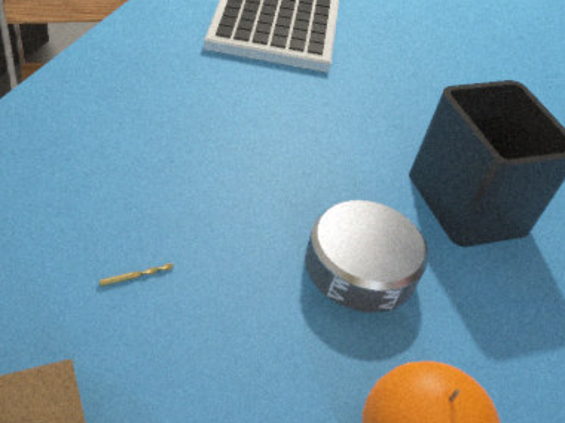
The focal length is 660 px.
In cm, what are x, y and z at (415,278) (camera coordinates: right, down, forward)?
(9.1, 4.6, 46.2)

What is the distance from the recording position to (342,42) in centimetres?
72.2

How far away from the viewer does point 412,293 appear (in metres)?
0.482

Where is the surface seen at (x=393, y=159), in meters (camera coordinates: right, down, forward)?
(0.098, -0.046, 0.598)

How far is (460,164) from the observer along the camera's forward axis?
513mm

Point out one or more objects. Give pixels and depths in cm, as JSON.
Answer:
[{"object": "bin", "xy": [478, 175], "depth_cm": 49.5}, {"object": "can", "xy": [366, 256], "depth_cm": 46.5}]

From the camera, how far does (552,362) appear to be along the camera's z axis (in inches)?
18.57

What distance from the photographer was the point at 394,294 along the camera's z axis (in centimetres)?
45.9

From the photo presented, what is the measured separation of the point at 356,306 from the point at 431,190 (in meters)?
0.141

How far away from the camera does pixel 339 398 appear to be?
0.424 meters

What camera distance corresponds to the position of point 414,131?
63.1cm

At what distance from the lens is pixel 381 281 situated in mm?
452
